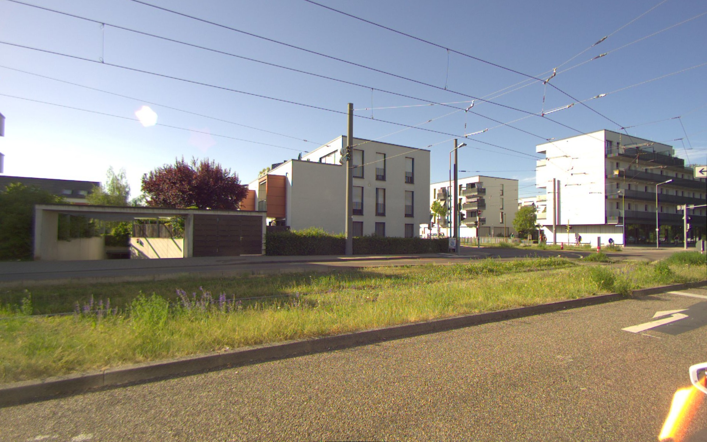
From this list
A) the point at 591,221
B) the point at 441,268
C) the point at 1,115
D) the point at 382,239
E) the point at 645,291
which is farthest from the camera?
the point at 591,221

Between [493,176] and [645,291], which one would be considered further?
[493,176]

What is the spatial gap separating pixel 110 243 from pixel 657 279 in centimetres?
4205

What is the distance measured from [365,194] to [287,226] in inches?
358

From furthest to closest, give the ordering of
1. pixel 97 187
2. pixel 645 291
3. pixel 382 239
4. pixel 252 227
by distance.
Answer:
pixel 97 187 → pixel 382 239 → pixel 252 227 → pixel 645 291

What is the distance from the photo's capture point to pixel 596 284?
27.8 ft

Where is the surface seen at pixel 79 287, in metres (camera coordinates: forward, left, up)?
(8.78, 6.70, -1.48)

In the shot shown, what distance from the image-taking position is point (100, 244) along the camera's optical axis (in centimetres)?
3429

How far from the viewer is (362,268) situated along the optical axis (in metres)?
13.6

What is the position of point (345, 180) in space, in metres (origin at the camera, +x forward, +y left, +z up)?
(24.62, 0.76, 2.82)

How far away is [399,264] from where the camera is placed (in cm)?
1583

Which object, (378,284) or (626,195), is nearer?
(378,284)

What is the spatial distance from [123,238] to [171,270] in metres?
29.0

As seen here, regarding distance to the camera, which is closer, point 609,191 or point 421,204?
point 421,204

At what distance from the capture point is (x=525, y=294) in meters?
7.11

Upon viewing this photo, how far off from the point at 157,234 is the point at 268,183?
904 cm

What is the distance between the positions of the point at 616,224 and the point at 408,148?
39.1 m

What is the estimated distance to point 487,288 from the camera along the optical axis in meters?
8.30

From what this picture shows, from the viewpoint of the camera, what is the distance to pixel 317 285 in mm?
9622

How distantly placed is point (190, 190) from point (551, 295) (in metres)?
24.4

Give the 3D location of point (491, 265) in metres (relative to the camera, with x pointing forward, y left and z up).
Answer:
(14.06, -5.24, -1.57)

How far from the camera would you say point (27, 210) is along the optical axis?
60.8 ft

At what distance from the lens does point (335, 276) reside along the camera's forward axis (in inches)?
438
